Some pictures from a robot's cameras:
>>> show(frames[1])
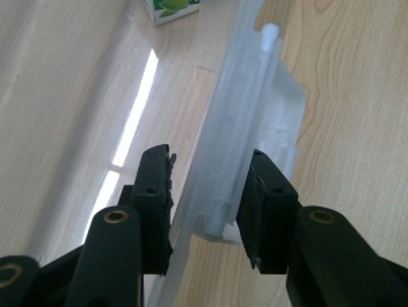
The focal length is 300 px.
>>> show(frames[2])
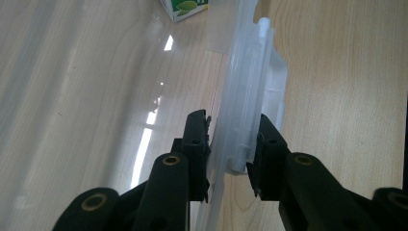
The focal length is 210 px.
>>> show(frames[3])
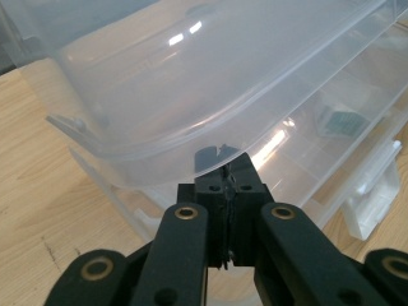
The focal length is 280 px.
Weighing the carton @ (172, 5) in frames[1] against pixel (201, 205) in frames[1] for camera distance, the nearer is pixel (201, 205) in frames[1].
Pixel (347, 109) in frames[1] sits 7.5 inches from the camera.
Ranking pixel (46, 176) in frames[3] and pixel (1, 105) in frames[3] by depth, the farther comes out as pixel (1, 105) in frames[3].
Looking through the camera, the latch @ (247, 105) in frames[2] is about 3.0 inches away.
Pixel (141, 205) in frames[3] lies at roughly 11.4 inches from the camera.
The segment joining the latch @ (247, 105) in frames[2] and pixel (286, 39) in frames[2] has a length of 5.7 inches.
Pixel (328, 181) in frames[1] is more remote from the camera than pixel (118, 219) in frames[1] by 4.4 inches.
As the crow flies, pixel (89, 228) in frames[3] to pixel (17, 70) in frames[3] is 11.2 inches.
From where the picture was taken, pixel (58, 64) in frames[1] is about 7.2 inches away.
